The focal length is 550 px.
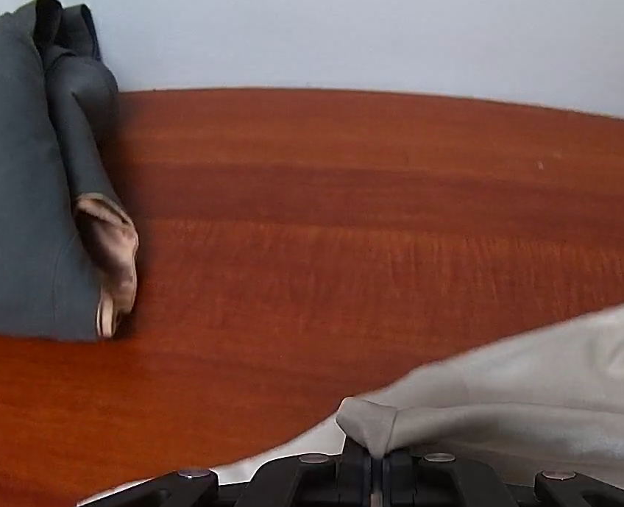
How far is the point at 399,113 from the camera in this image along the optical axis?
421 mm

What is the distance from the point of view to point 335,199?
0.36 metres

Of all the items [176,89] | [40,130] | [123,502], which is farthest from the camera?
[176,89]

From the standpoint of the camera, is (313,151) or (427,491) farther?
(313,151)

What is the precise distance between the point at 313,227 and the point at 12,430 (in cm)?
21.5

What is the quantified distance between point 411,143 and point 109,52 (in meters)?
0.28

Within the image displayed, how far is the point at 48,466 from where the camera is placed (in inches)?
9.54

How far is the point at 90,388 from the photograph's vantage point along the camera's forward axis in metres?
0.27

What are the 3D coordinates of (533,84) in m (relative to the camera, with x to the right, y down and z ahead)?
(0.178, -0.143, 0.414)

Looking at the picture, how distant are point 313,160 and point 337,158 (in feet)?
0.06

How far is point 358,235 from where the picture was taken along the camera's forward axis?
1.090 feet

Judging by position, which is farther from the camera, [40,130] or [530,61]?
[530,61]

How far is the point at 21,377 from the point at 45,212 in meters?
0.10

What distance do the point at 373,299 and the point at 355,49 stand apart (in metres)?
0.23

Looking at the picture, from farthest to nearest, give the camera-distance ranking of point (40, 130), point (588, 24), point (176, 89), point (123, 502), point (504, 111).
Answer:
point (176, 89) → point (504, 111) → point (588, 24) → point (40, 130) → point (123, 502)

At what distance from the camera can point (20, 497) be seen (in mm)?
231

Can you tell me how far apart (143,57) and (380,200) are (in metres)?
0.26

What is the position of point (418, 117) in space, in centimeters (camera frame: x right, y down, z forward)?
(8.1, -10.7, 41.6)

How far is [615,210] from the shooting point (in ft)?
1.10

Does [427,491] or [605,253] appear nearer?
[427,491]

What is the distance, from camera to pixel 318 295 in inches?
11.98

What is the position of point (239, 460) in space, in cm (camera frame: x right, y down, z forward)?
(-3.5, 9.5, 24.2)

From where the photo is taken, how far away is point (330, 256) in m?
0.32
